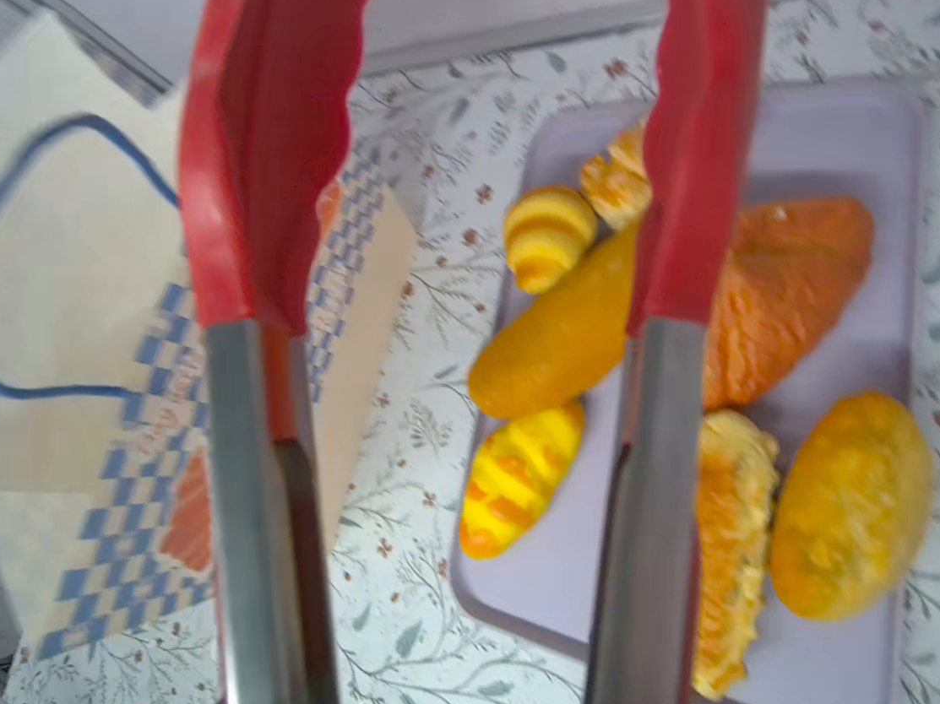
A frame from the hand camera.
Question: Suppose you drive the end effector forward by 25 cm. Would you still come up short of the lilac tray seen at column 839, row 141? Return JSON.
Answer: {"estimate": true}

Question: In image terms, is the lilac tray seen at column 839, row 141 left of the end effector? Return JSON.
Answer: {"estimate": false}

